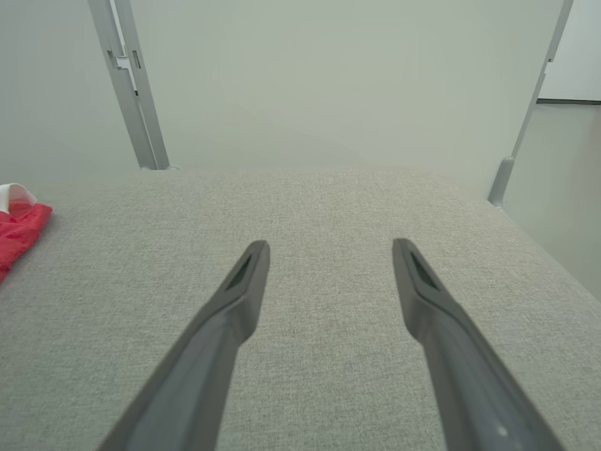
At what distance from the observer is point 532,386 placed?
19.2 cm

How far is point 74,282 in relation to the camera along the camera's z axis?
0.862 feet

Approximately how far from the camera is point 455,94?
765 mm

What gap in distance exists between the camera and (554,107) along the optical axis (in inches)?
116.59

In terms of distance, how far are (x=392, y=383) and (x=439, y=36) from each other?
77.9 centimetres

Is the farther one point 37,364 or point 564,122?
point 564,122

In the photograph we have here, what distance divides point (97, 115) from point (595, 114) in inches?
157.72

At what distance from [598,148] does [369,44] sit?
2.542m

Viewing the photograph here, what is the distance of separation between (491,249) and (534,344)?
11.5 cm

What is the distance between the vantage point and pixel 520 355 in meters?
0.210

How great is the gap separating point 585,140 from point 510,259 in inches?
114.06

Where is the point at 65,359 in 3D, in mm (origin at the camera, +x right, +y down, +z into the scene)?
(-156, 89, 208)

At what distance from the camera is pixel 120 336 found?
22.2cm

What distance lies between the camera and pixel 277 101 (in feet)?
2.443

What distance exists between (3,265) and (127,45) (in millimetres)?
590

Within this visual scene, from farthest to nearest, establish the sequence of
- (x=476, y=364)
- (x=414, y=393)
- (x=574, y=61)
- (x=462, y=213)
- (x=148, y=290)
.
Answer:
(x=574, y=61)
(x=462, y=213)
(x=148, y=290)
(x=414, y=393)
(x=476, y=364)

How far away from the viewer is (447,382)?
6.5 centimetres

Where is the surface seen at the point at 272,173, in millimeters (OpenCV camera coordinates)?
(-43, -78, 465)

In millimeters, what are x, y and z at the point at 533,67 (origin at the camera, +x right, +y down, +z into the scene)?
(599, -407, 745)

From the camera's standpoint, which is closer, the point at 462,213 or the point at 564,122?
the point at 462,213

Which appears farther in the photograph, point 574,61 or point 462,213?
point 574,61

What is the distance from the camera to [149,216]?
13.57 inches

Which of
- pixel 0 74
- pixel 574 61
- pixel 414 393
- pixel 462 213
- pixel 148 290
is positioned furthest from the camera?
pixel 574 61
